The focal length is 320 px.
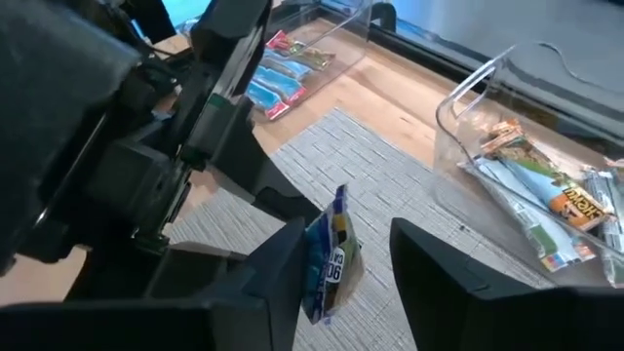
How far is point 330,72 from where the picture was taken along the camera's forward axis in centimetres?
50.0

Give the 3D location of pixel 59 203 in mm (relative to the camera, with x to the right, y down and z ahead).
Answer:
(-77, 8, 93)

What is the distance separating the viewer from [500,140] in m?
0.348

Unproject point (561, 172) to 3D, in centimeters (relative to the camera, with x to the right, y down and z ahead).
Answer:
(23.4, -0.4, 30.2)

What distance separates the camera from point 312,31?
0.587 meters

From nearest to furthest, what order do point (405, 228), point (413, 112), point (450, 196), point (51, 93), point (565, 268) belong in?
point (51, 93) < point (405, 228) < point (565, 268) < point (450, 196) < point (413, 112)

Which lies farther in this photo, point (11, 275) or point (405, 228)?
point (11, 275)

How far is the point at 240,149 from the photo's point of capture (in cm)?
12.4

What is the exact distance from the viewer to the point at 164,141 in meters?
0.122

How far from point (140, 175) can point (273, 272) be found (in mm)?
62

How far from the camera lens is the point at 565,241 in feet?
0.897

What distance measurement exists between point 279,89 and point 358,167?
178 millimetres

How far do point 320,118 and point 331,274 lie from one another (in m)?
0.368

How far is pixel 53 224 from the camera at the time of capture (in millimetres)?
93

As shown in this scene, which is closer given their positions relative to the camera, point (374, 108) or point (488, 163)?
point (488, 163)

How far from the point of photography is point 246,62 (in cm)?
15.0

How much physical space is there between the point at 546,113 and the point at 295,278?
422 mm

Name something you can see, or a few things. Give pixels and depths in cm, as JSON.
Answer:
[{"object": "blue-wrapped granola bar", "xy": [330, 255], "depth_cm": 9.4}]
